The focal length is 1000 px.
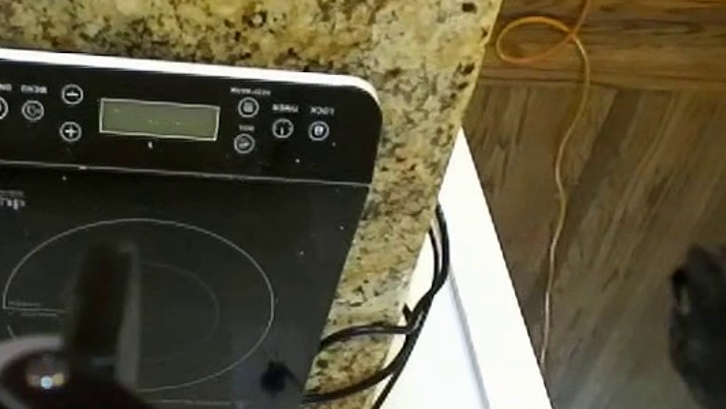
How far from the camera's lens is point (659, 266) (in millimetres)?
2490

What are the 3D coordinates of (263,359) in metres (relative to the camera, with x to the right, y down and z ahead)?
(-0.082, 0.126, 0.813)

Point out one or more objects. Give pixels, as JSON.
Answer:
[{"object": "black induction plate", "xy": [151, 251]}]

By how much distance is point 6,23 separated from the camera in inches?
24.56

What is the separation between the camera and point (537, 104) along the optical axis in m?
2.052

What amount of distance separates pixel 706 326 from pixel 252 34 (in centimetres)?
53.4

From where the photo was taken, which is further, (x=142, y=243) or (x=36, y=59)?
(x=142, y=243)

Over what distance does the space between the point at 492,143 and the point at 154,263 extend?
4.826ft

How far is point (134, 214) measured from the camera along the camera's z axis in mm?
674

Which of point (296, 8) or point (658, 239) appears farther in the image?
point (658, 239)

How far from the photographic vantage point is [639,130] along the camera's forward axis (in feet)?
7.050

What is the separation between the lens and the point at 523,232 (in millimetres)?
2324

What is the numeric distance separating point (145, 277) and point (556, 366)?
7.065 feet

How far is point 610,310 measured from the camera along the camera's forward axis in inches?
101.92

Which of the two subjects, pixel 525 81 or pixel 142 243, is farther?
pixel 525 81

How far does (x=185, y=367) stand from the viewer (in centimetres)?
80.3

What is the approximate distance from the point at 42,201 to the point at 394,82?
0.257 meters

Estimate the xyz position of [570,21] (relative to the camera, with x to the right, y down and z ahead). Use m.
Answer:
(0.376, -0.339, 1.916)
